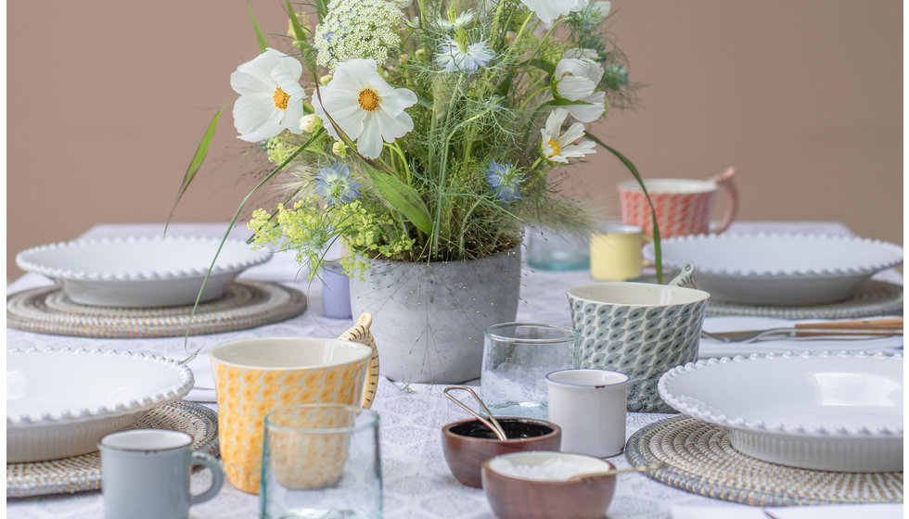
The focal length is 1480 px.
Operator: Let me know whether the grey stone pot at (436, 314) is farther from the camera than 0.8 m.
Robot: Yes
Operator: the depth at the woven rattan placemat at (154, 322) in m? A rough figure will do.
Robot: 1.6
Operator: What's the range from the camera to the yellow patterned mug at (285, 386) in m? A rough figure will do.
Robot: 1.1
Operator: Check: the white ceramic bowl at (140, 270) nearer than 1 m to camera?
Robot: No
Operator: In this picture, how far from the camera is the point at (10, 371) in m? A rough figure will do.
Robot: 1.3
